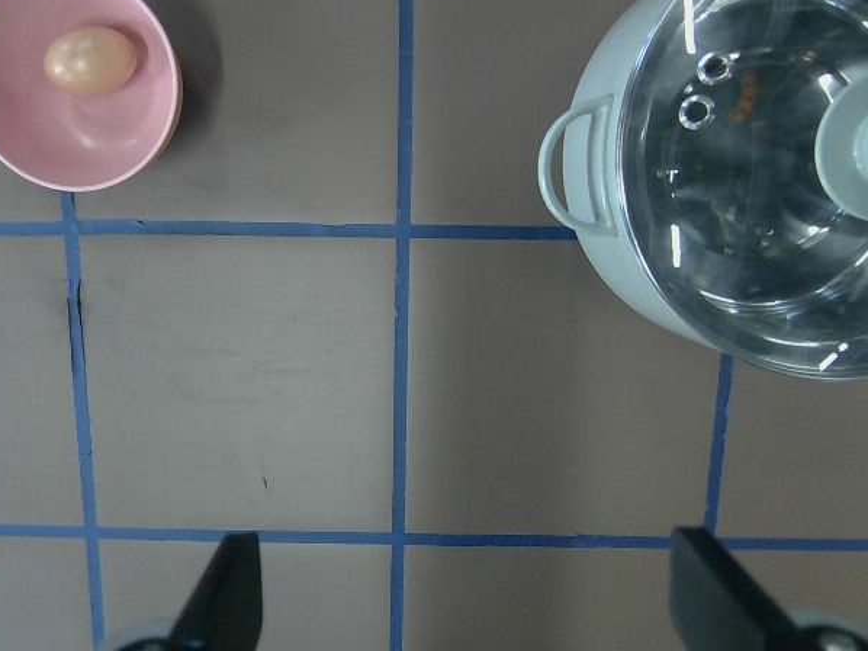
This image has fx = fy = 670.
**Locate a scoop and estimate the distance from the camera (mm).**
This photo doesn't show any scoop.

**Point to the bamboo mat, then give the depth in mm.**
No bamboo mat in view, so I can't say.

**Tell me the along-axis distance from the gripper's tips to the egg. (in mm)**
In the pointing direction, the distance still to close between the jaws and the egg is 297 mm.

